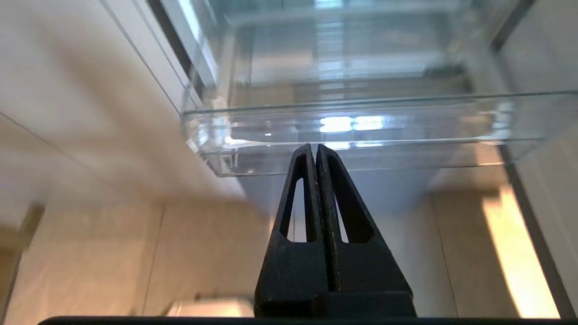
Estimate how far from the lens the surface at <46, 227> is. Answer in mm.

1384 mm.

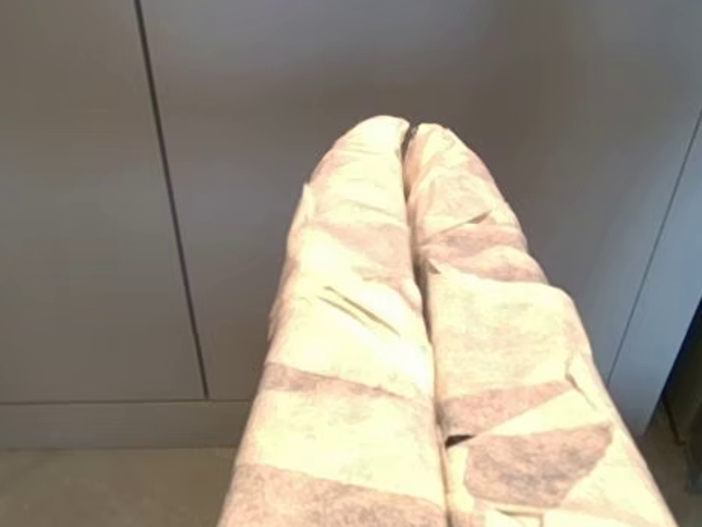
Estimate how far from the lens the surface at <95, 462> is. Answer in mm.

1245 mm.

